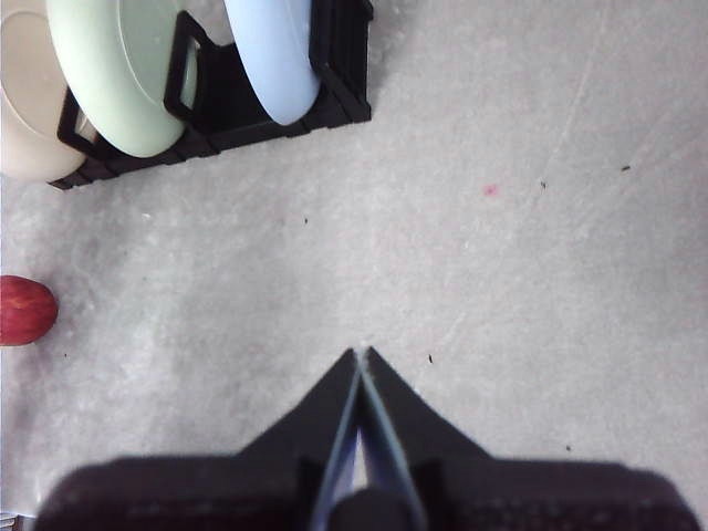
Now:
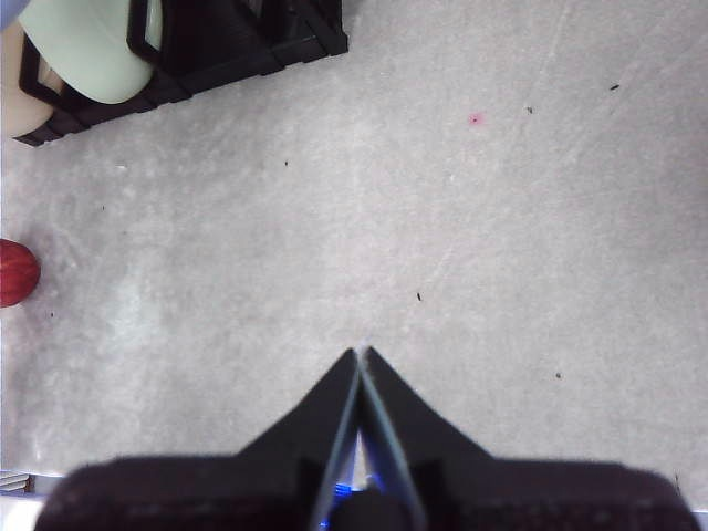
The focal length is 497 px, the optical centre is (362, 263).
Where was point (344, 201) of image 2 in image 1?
[361, 261]
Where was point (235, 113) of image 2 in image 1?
[259, 170]
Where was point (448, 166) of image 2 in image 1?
[463, 233]
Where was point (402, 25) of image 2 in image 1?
[423, 99]
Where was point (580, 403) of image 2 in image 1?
hidden
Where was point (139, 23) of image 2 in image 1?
[176, 85]
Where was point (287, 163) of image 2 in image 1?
[306, 220]
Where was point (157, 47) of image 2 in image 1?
[191, 106]
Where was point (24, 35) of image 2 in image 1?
[68, 90]
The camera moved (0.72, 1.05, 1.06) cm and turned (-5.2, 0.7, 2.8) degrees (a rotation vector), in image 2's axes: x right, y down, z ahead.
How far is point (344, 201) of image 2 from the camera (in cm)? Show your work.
Same point in image 1: (361, 261)
Lens distortion: small
Without the rotation = (361, 261) rotated by (5.2, -0.7, -2.8) degrees = (354, 216)
Shift in y = 216 - 201 = 15 px
Pixels from centre = 216 - 263 = -47 px
Depth = (focal length * move down - pixels from centre * move ahead) / shift = (497 * 1.05 - (-47) * 1.06) / 15 = (521.85 - (-49.82)) / 15 = 571.67 / 15 = 38.1 cm
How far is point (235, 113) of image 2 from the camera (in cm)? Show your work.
Same point in image 1: (259, 170)
Lens distortion: small
Without the rotation = (259, 170) rotated by (5.2, -0.7, -2.8) degrees = (245, 128)
Shift in y = 128 - 113 = 15 px
Pixels from centre = 128 - 263 = -135 px
Depth = (focal length * move down - pixels from centre * move ahead) / shift = (497 * 1.05 - (-135) * 1.06) / 15 = (521.85 - (-143.1)) / 15 = 664.95 / 15 = 44.3 cm
